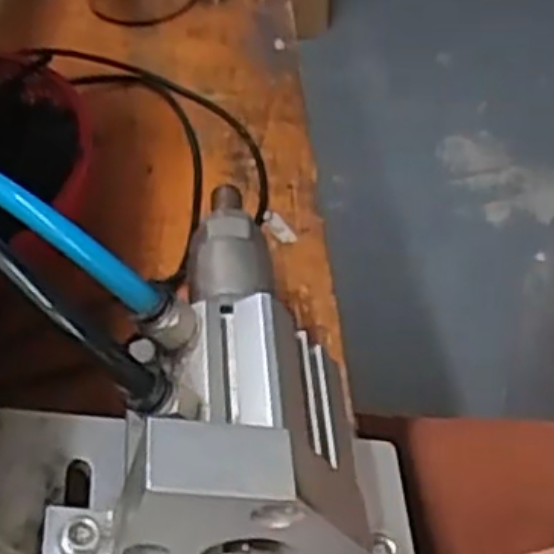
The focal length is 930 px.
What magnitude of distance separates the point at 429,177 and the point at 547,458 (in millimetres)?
986

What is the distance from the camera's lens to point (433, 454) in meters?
0.505

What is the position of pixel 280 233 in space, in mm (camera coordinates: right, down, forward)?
(2, -19, 408)

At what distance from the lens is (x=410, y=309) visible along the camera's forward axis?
1354 mm

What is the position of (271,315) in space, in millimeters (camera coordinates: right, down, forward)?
(-2, 11, 269)

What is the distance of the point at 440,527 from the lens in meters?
0.492

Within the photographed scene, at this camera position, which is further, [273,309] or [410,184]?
[410,184]

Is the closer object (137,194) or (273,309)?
(273,309)

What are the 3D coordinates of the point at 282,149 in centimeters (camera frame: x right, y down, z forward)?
(0.3, -6.0, 43.7)

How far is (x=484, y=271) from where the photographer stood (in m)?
1.359

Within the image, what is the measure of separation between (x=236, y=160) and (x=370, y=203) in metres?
0.970

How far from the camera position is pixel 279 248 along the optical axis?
0.404 m

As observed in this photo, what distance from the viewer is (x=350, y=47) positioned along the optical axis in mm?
1607

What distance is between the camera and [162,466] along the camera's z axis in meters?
0.227

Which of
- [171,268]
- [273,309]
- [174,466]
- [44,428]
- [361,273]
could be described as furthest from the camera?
[361,273]

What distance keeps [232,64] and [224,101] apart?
0.088 ft

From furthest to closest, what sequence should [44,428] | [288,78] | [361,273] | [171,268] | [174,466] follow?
[361,273], [288,78], [171,268], [44,428], [174,466]

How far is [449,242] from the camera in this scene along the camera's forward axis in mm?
1367

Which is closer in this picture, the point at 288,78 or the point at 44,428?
the point at 44,428

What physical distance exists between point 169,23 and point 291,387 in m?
0.298

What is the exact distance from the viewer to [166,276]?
40.5 centimetres

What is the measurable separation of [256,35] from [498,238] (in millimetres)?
934

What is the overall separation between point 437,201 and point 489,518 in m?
0.938
